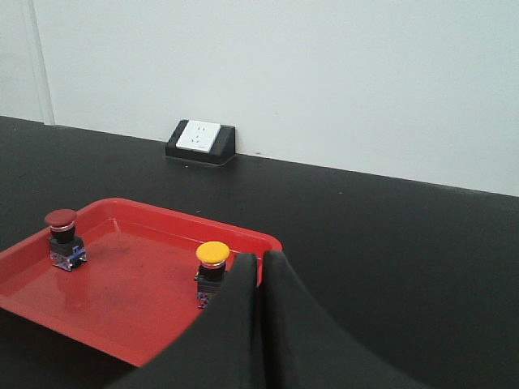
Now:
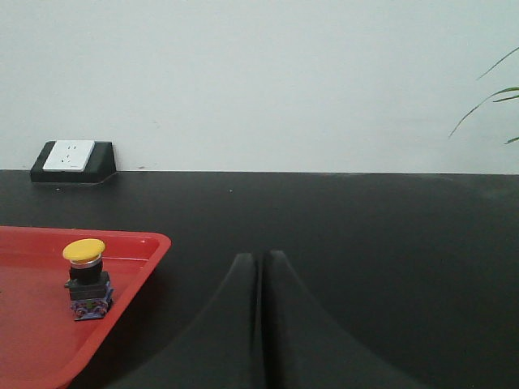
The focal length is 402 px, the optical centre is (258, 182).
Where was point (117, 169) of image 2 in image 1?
[237, 152]
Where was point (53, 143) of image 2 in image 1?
[186, 121]
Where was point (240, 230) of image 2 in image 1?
[346, 241]
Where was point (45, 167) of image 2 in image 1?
[177, 144]
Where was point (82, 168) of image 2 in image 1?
[208, 150]
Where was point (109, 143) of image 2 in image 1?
[233, 128]
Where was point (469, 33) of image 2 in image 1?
out of view
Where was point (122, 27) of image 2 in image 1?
[259, 20]
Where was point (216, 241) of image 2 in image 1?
[323, 250]
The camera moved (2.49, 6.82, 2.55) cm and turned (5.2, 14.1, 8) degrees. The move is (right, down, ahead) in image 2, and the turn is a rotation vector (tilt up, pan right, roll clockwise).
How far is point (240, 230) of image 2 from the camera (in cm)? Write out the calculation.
Same point in image 1: (346, 241)
Lens distortion: small
With the camera's turn undone = (346, 241) rotated by (-5.2, -14.1, -8) degrees = (256, 271)
Parallax in y = 271 − 230 = 41 px
Pixels from centre = 271 − 182 = 89 px
Depth = (focal length × move down − pixels from centre × move ahead) ÷ parallax = (402 × 6.82 − 89 × 2.55) ÷ 41 = (2741.64 − 226.95) ÷ 41 = 2514.69 ÷ 41 = 61.3 cm
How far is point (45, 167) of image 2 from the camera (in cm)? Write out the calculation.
Same point in image 1: (177, 144)
Lens distortion: small
With the camera's turn undone = (177, 144) rotated by (-5.2, -14.1, -8) degrees = (65, 199)
Parallax in y = 199 − 167 = 32 px
Pixels from centre = 199 − 182 = 17 px
Depth = (focal length × move down − pixels from centre × move ahead) ÷ parallax = (402 × 6.82 − 17 × 2.55) ÷ 32 = (2741.64 − 43.35) ÷ 32 = 2698.29 ÷ 32 = 84.3 cm
